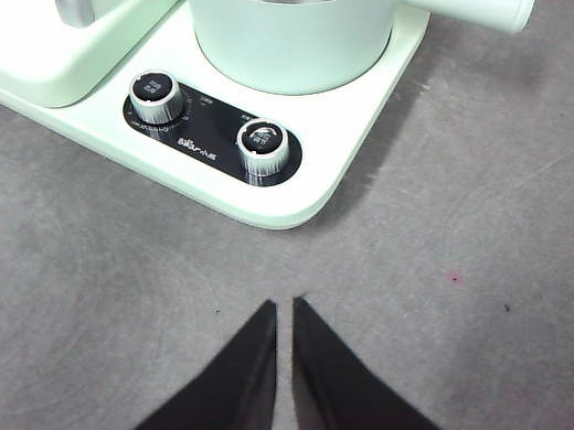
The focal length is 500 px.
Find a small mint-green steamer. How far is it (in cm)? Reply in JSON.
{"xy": [277, 35], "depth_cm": 31.2}
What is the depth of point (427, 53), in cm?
45.7
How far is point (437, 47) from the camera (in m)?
0.460
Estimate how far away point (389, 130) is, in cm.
41.3
